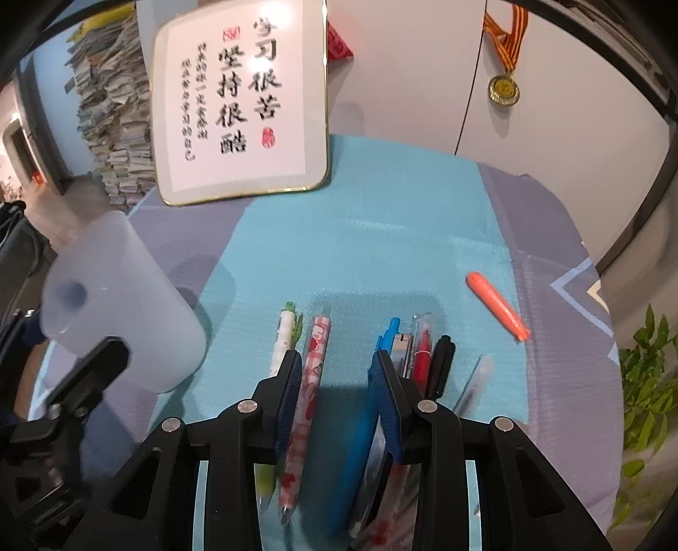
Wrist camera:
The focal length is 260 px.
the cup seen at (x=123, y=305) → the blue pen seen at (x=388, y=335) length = 14.6 cm
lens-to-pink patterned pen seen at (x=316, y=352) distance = 15.0 cm
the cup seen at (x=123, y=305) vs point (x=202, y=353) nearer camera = The cup seen at (x=123, y=305)
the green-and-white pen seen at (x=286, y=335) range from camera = 15.5 cm
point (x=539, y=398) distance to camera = 13.3 cm
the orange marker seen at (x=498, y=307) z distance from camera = 16.6 cm
